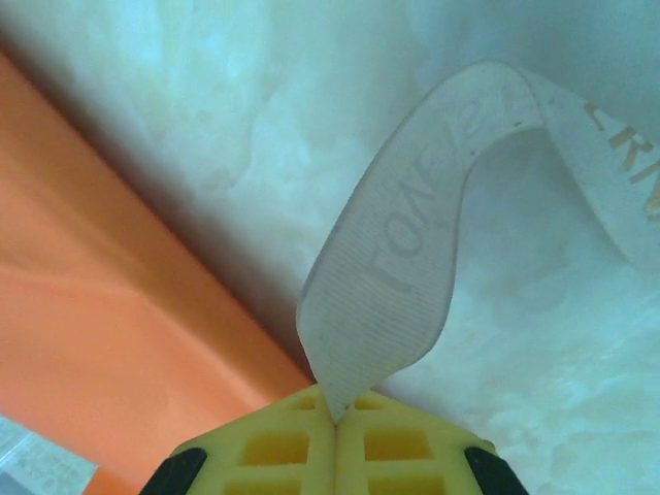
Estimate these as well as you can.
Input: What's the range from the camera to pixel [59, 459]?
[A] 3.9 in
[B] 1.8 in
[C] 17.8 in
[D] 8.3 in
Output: C
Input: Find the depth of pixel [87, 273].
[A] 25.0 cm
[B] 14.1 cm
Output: B
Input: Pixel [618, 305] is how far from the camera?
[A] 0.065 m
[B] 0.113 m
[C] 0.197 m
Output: B
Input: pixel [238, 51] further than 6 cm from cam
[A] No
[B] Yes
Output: B
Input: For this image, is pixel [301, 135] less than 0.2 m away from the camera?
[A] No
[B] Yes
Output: B
